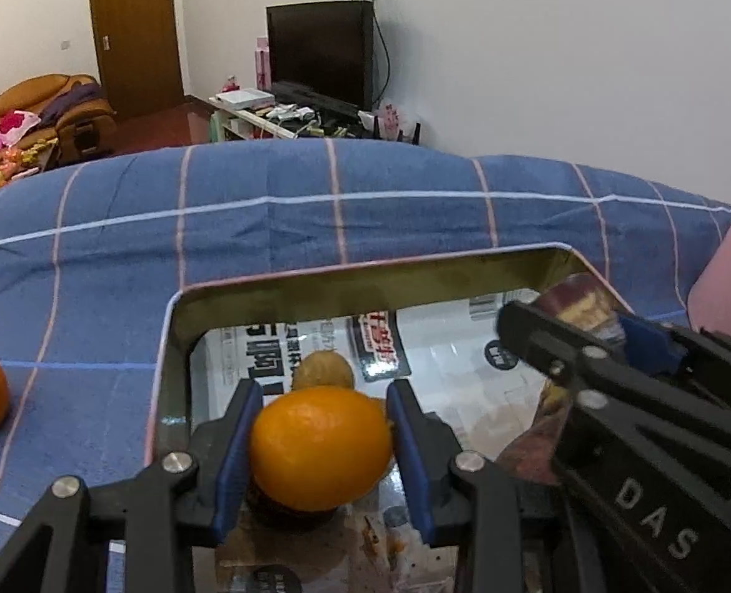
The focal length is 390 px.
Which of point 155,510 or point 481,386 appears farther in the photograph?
point 481,386

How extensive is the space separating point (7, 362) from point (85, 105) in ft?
10.582

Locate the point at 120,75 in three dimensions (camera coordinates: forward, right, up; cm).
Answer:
(285.8, -244.3, 230.8)

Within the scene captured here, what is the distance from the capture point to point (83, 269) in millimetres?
185

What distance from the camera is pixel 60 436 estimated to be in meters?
0.129

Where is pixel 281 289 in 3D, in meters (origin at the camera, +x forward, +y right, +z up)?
(0.162, -0.036, 0.003)

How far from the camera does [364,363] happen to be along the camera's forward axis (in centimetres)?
17.7

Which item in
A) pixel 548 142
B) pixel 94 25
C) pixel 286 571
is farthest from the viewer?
pixel 94 25

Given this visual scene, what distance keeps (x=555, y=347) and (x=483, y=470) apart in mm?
48

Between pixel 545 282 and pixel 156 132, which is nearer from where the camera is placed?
pixel 545 282

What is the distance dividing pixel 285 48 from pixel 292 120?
1.517 ft

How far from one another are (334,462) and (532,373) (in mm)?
132

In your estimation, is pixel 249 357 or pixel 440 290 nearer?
pixel 249 357

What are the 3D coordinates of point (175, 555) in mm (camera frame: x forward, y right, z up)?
(47, -30, -43)

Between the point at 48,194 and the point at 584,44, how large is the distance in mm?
1158

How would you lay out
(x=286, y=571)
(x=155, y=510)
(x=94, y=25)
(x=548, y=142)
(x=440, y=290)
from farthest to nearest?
(x=94, y=25), (x=548, y=142), (x=440, y=290), (x=286, y=571), (x=155, y=510)

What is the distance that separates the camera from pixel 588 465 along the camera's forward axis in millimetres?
59

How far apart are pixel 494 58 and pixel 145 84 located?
12.301 ft

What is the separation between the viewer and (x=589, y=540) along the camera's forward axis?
2.06 inches

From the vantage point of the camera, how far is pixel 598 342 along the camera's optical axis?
9.3 cm

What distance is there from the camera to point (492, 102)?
1077 mm

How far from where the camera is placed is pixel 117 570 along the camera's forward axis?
0.094 meters

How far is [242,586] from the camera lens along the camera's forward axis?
0.326ft
